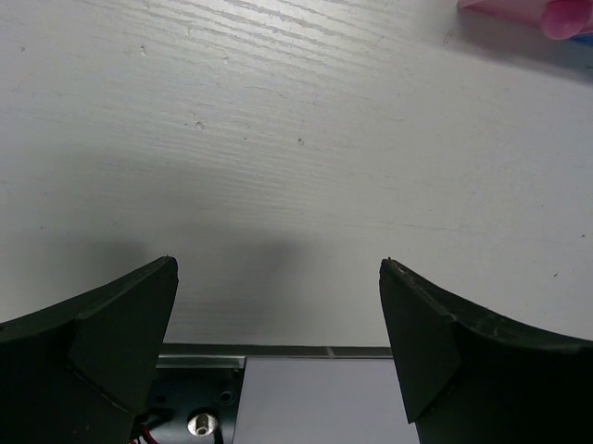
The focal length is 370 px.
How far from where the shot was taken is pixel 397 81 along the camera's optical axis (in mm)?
199

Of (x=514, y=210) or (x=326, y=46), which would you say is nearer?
(x=326, y=46)

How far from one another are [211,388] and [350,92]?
7.93 inches

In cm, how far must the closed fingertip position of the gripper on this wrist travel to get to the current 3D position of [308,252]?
7.6

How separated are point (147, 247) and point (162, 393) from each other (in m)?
0.098

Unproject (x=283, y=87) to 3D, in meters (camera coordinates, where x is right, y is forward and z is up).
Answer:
(-0.003, 0.188, 0.072)

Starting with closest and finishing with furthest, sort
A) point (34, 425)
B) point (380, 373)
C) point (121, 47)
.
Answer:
1. point (34, 425)
2. point (121, 47)
3. point (380, 373)

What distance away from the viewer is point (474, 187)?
233mm

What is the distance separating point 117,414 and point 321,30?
0.184 metres

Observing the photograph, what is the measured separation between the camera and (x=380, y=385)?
0.270 meters

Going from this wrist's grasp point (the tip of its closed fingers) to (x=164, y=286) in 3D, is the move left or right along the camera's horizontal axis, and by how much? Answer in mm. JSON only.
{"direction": "left", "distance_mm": 41}

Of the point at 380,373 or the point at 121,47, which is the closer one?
the point at 121,47

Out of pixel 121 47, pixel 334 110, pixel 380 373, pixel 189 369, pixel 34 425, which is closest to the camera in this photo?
pixel 34 425

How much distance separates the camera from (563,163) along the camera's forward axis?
242mm

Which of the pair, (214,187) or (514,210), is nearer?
(214,187)

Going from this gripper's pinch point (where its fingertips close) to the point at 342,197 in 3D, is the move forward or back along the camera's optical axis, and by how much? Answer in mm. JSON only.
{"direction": "forward", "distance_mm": 66}

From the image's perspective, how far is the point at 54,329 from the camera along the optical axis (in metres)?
0.075

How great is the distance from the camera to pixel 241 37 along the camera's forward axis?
0.176m

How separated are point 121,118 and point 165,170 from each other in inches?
1.25

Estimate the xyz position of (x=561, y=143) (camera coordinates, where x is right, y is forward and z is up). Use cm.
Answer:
(17.9, 23.6, 5.4)

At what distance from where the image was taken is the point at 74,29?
0.160 metres

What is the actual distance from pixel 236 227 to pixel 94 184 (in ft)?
0.252

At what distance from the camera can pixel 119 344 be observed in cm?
10.2

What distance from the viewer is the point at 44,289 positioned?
0.645 ft

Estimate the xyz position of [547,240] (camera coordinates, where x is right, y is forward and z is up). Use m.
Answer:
(0.187, 0.262, -0.011)

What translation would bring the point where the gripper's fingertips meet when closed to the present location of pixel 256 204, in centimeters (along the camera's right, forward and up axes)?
(-1.3, 5.7, 2.8)

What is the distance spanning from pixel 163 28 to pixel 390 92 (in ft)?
0.396
